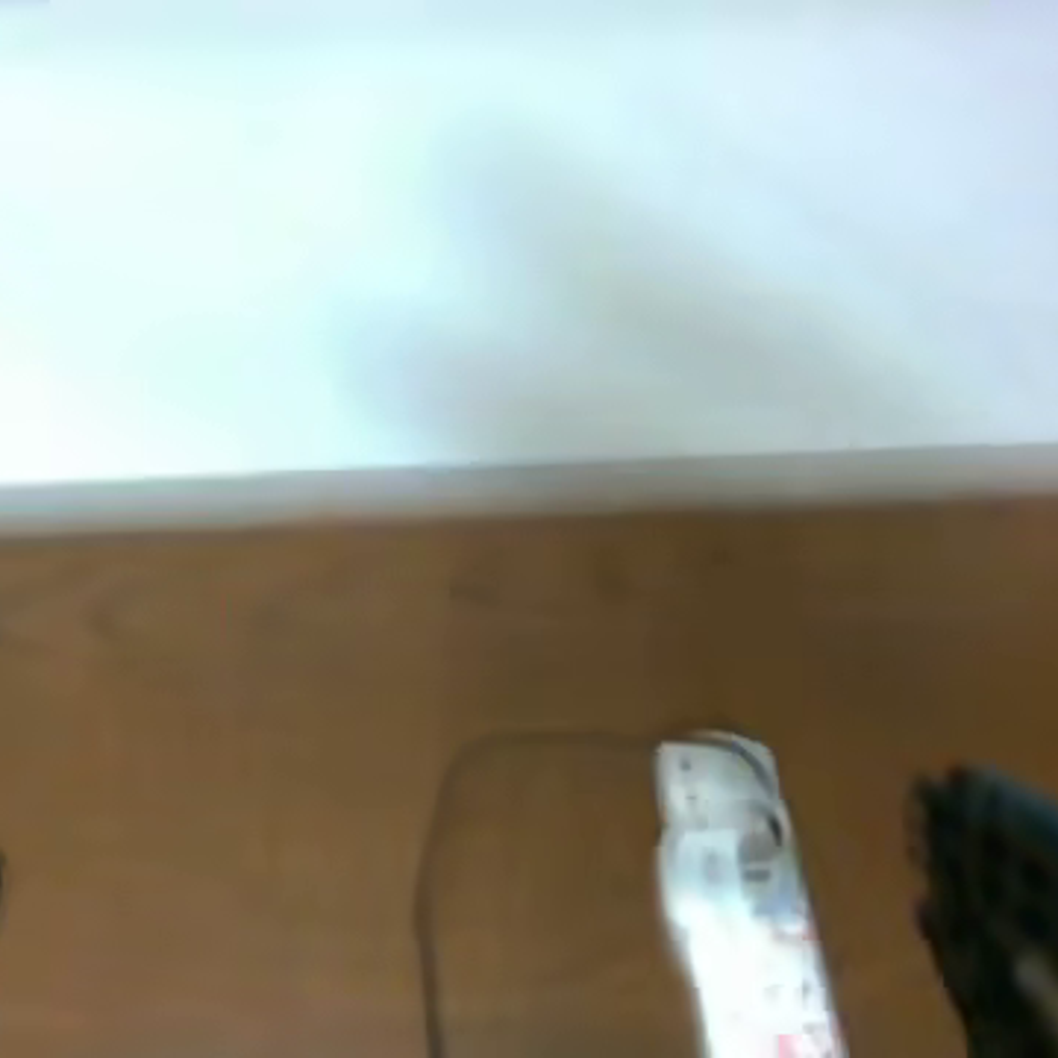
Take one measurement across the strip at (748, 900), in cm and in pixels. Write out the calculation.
True size: about 7.2 cm
Endpoints: (666, 920), (803, 887)
Size in the image = sqrt((803 - 666)^2 + (920 - 887)^2) = 141 px
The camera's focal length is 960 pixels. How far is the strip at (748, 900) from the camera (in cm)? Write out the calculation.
Depth = focal length * true size / size in the image = 960 * 7.2 / 141 = 49.0 cm
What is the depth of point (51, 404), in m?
0.601
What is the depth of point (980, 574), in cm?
63.6
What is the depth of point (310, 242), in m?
0.499
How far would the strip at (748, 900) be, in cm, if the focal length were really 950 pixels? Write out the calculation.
Depth = focal length * true size / size in the image = 950 * 7.2 / 141 = 48.5 cm
